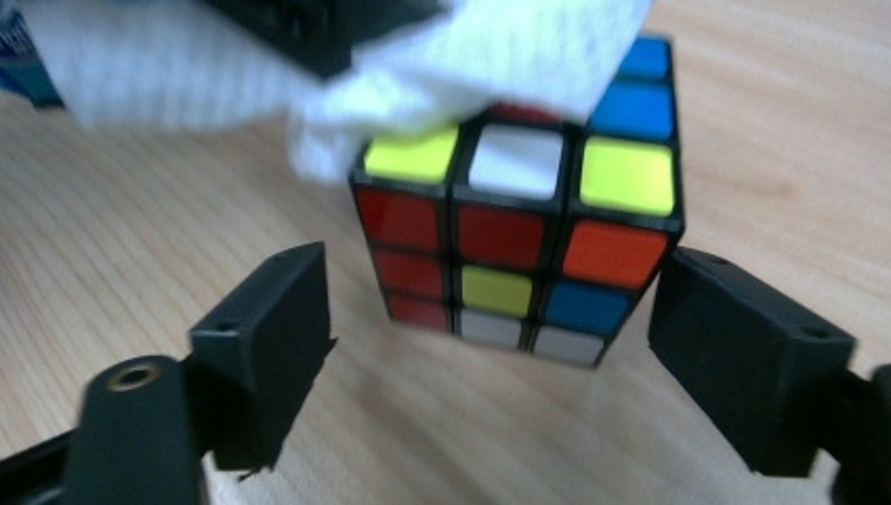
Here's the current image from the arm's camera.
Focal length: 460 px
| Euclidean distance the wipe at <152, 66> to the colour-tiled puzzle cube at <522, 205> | 2.5 inches. |
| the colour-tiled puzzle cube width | 2.4 inches. |
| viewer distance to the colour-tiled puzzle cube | 2.6 inches. |
